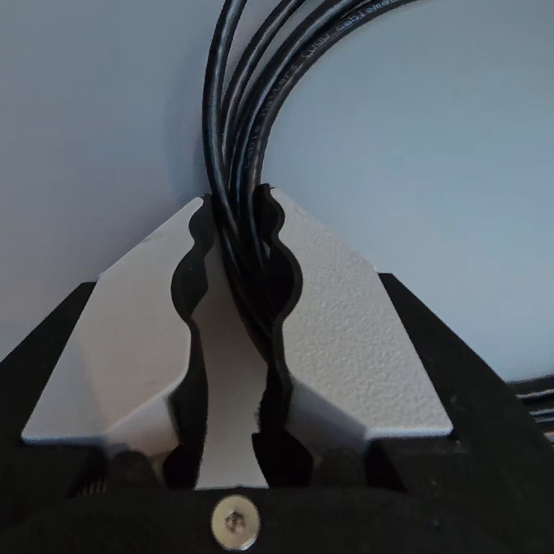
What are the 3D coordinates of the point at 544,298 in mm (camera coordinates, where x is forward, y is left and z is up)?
(156, -93, -6)

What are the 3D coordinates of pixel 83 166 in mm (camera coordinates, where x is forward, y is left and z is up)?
(151, 76, 43)

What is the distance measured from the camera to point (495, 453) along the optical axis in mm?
67

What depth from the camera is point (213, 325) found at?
0.514 feet

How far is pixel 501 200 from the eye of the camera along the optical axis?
0.154 meters

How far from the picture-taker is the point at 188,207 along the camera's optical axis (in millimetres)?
119

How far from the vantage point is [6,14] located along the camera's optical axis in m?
0.146

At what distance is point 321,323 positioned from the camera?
86mm

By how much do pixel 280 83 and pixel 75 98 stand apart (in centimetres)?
8.0

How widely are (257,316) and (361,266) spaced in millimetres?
56

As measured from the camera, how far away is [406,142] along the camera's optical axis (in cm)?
15.2

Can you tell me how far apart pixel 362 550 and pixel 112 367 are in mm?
47

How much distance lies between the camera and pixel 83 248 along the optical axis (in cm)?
15.4

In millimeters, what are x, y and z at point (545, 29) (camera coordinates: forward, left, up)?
(148, -95, 89)

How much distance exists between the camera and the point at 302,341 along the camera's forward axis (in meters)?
0.082
